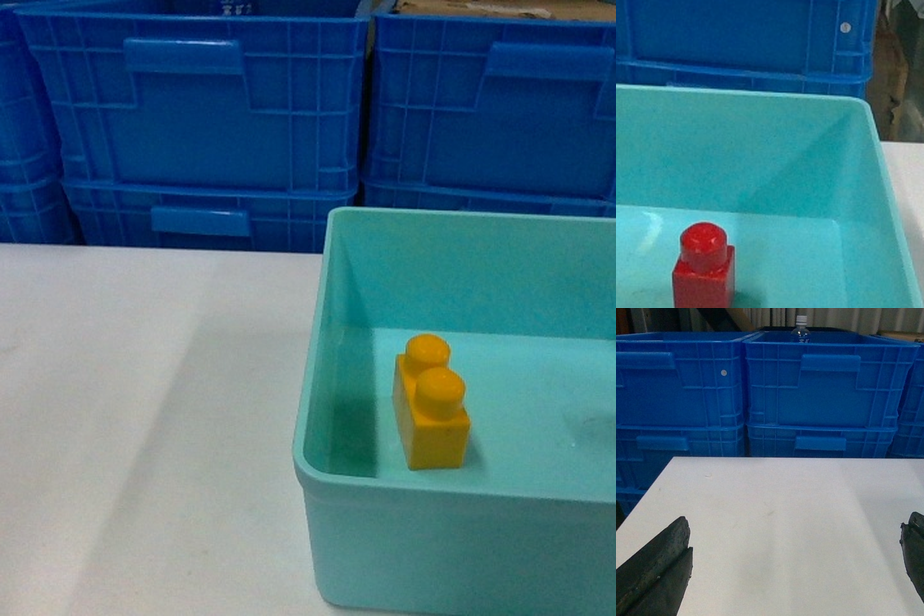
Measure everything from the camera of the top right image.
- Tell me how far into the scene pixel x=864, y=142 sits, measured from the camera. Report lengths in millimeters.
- approximately 334 mm
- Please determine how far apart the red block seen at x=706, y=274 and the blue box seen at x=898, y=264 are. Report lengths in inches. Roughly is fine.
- approximately 4 in
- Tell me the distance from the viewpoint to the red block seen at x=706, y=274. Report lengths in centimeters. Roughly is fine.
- approximately 29 cm
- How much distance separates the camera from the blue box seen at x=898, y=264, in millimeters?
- approximately 219 mm
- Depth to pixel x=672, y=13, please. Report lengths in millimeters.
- approximately 527 mm
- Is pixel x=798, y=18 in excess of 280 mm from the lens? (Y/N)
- Y
